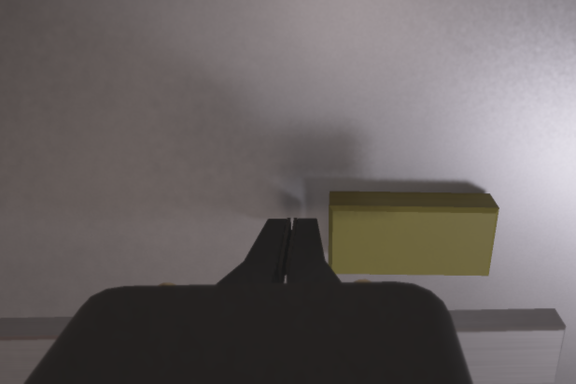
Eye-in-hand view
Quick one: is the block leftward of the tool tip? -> No
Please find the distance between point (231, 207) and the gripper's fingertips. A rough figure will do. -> Approximately 2 centimeters
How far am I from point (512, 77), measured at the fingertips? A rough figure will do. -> Approximately 7 centimeters
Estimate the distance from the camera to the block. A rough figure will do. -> Approximately 13 centimeters
